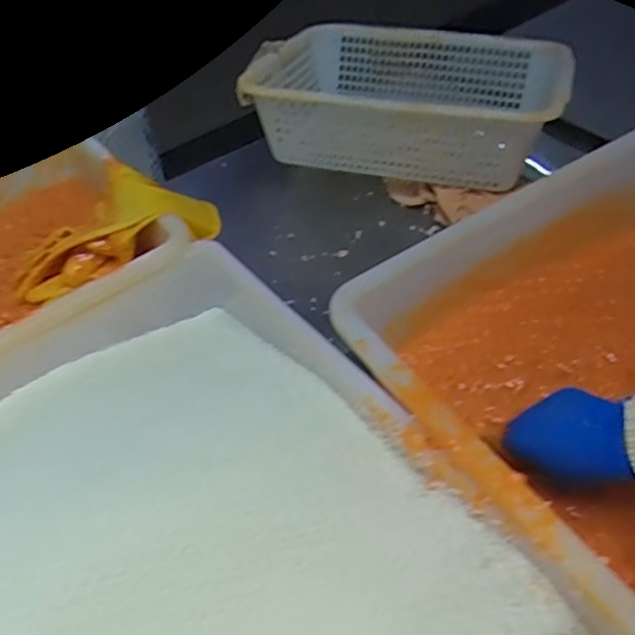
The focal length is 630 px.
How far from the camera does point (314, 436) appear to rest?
0.533 meters

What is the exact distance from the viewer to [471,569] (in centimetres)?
45.6

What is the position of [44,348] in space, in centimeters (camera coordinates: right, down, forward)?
(-28.4, 3.3, 65.8)

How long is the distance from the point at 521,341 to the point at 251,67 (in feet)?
1.937

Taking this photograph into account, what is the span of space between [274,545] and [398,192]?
2.019 ft

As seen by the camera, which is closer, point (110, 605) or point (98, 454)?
point (110, 605)

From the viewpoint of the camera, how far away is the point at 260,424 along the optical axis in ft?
1.791

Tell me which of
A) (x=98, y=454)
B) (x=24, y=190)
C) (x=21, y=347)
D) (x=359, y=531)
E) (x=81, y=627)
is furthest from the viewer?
(x=24, y=190)

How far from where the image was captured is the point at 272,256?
34.70 inches

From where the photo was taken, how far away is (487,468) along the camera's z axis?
17.93 inches

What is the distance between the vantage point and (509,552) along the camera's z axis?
1.464 feet

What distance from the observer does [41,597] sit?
0.444 meters

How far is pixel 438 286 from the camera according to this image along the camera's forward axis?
66.8 cm

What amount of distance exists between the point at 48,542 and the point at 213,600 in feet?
0.458

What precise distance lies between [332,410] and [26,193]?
0.608 metres

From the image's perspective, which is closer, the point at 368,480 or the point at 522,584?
the point at 522,584

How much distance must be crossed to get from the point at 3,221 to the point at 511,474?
2.525 ft

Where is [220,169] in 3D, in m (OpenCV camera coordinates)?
(-0.162, -0.249, 1.062)

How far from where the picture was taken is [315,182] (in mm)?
1036

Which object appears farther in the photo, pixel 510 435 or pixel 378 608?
pixel 510 435

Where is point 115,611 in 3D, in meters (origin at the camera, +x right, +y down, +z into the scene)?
(-0.140, 0.203, 0.437)

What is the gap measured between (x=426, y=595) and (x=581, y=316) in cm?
38.7

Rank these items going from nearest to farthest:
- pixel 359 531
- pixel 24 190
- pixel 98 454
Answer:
pixel 359 531 < pixel 98 454 < pixel 24 190
